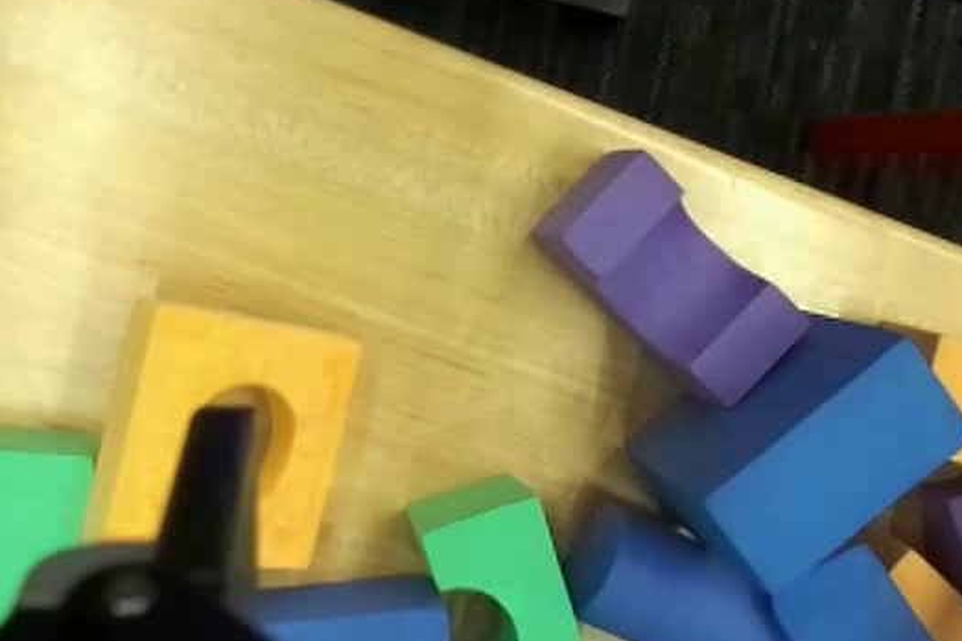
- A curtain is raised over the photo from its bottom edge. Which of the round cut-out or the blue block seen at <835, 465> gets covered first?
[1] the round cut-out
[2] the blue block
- 1
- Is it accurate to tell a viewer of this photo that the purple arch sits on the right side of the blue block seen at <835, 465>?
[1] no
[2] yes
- 1
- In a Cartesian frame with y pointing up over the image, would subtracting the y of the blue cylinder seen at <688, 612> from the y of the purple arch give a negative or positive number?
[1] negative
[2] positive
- 2
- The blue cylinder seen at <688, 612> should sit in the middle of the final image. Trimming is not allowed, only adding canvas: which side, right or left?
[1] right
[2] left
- 1
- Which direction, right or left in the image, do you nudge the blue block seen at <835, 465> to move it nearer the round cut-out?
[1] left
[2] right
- 1
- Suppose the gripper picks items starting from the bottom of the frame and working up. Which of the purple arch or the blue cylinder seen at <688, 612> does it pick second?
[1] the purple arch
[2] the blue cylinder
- 1
